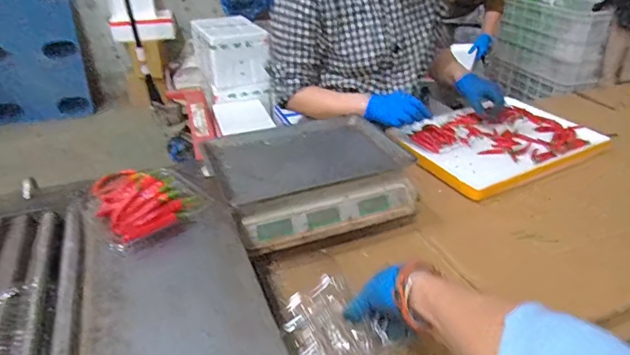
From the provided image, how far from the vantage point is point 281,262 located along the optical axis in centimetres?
69.9

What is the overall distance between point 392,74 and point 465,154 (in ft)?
0.82

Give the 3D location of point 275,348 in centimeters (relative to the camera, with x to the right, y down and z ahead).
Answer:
(-3.5, 15.2, 39.2)

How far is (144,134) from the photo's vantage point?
2.60m

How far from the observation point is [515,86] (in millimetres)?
2150

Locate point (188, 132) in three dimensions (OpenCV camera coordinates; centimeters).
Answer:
(-73.8, -26.2, 257.6)

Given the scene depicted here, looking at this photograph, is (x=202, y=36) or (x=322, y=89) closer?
(x=322, y=89)

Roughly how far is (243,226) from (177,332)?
0.27m

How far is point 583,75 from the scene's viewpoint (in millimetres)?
1960

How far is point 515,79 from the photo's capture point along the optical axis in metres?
2.14

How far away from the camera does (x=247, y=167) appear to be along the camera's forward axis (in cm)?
78.4

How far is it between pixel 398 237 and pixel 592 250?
0.33 m

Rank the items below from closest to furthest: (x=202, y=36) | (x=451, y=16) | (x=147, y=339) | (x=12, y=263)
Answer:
(x=147, y=339) → (x=12, y=263) → (x=451, y=16) → (x=202, y=36)

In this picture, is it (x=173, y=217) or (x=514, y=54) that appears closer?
(x=173, y=217)

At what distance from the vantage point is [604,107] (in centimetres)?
123.3

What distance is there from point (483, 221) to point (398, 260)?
233 millimetres

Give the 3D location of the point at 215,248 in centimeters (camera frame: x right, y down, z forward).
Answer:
(-11.1, 7.9, 49.3)

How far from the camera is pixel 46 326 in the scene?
1.370 ft

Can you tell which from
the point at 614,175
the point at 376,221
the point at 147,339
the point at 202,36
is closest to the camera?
the point at 147,339

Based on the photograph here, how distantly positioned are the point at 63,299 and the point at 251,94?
88.53 inches

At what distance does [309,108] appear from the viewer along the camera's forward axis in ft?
3.55

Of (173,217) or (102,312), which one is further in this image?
(173,217)

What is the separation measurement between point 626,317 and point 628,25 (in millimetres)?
1669
